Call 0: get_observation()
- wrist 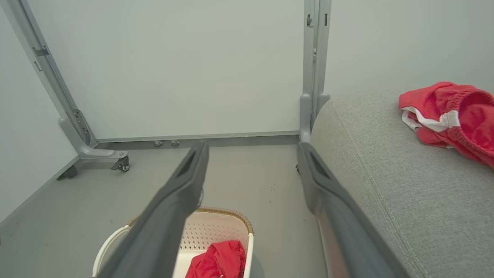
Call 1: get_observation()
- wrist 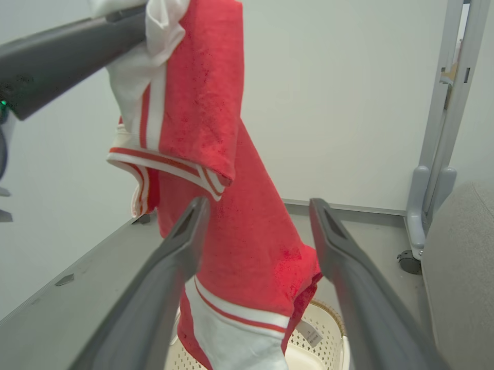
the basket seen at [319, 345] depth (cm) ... 48.3
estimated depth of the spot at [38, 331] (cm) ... 66.2
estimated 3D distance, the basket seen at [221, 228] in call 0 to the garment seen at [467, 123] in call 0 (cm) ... 49.0
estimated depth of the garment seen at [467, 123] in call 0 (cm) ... 27.8
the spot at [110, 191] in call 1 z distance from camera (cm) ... 85.2
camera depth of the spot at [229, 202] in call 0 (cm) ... 73.1
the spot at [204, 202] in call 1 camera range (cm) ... 10.4
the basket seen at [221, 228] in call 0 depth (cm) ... 53.8
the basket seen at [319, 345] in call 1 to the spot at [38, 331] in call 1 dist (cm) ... 73.5
